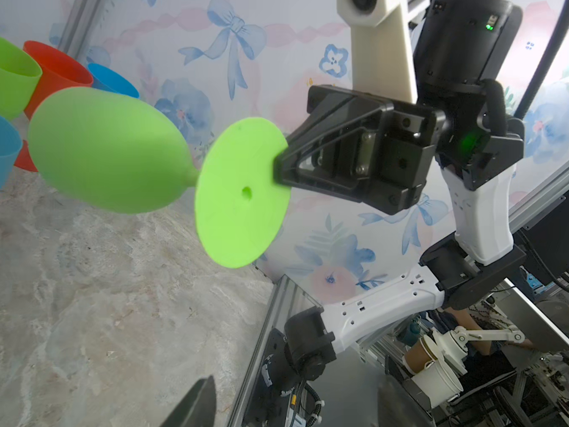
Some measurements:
### Compute the depth of the spot at pixel (312, 61) in camera coordinates. Roughly is fine.
632 mm.

### Tell me the distance from the camera to the spot at pixel (476, 246). Roughly is fine.
381 mm.

### Looking at this photo, what's the depth of the spot at pixel (70, 151)? Roughly is fine.
184 mm.

### Work out how far the spot at pixel (12, 356) is from the spot at pixel (476, 246). Roughly is fine.
568 mm.

### What distance is the spot at pixel (12, 356) from the camera at? Roughly is fine.
306 mm.

### what is distance of the spot at pixel (413, 298) to the camera
Roughly is fine.
432 mm.

### What's the distance to the spot at pixel (339, 145) from the camera position? Roughly is fine.
196 mm.

### The spot at pixel (70, 151) is how far from the spot at pixel (98, 95)? Roughly is fine.
39 mm.

